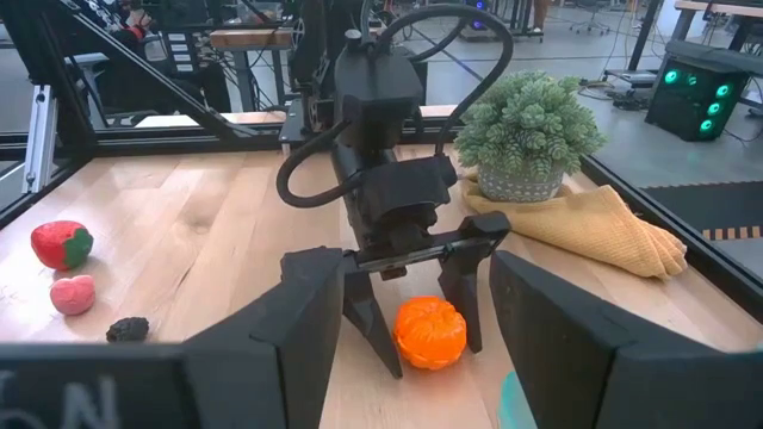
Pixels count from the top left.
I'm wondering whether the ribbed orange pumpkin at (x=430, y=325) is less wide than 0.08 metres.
yep
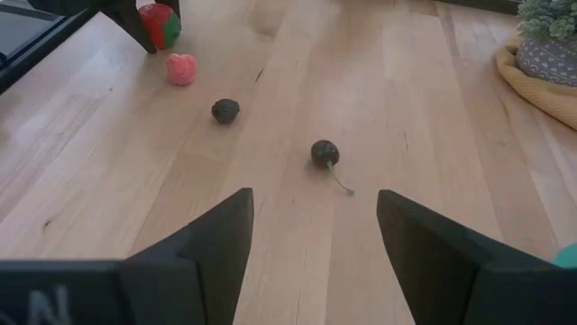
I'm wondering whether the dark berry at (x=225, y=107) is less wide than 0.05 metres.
yep
